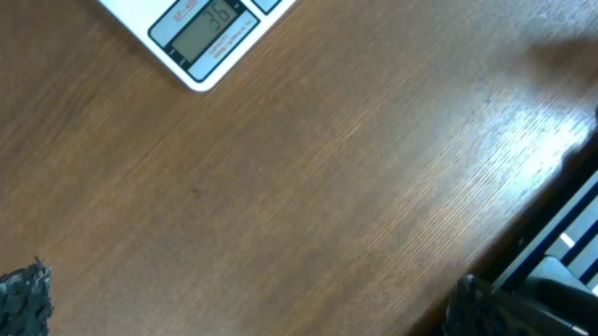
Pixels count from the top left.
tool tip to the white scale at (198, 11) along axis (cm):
27
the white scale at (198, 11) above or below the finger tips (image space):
above
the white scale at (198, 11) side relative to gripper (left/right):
left
